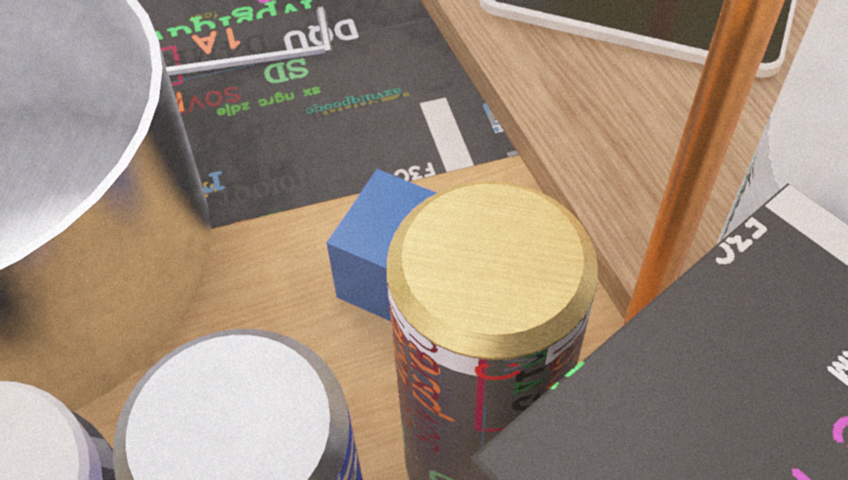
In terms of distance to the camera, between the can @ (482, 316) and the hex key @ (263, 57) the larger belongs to the hex key.
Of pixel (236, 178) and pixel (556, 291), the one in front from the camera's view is pixel (556, 291).
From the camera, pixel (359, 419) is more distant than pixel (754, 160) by 11.4 centimeters.
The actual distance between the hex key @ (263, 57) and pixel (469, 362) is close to 27.8 centimeters.
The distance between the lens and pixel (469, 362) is 22.1 centimeters.
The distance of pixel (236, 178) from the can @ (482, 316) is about 22.5 centimeters.
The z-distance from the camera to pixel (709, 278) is 18.0 centimeters.
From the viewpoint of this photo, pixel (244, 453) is 20.1 centimeters away.
